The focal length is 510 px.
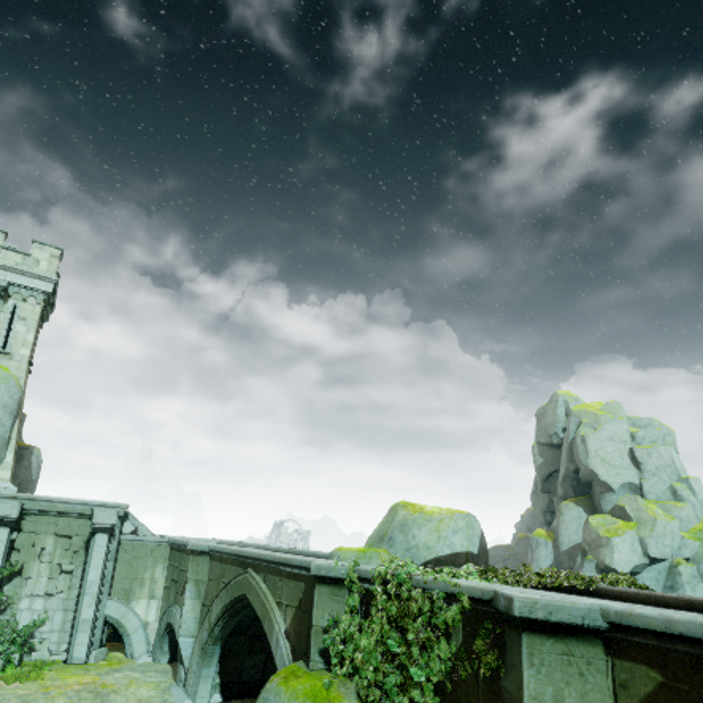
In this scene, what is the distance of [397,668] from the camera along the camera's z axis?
25.9 ft

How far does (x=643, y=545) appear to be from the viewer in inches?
1337

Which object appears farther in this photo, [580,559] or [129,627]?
[580,559]

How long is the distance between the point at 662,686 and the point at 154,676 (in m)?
18.5

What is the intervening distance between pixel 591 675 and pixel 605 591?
4.02 meters

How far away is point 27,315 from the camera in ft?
70.9

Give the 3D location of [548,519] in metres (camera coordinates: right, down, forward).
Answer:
(23.47, 20.44, 60.01)

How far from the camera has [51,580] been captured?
18660mm

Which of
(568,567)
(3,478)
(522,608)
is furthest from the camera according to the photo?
(568,567)

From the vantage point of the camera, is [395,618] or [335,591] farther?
[335,591]

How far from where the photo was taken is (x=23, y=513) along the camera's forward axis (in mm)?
18911

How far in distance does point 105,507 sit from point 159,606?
4968 millimetres

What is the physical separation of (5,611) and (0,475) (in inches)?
201

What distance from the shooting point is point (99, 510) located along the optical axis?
790 inches

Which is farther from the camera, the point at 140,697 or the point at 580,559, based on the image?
the point at 580,559

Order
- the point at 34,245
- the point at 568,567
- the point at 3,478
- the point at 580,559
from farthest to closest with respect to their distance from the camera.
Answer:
the point at 568,567 → the point at 580,559 → the point at 34,245 → the point at 3,478

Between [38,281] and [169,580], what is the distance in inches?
555

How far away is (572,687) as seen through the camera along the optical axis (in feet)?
17.9

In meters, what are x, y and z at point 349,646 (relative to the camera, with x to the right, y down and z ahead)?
(-0.03, 5.31, 8.65)

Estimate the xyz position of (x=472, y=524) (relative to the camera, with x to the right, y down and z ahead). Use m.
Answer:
(3.36, 4.90, 13.93)

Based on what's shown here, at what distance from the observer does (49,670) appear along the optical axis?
55.9ft

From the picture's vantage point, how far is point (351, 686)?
8482 millimetres

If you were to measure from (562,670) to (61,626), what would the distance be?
20131 mm
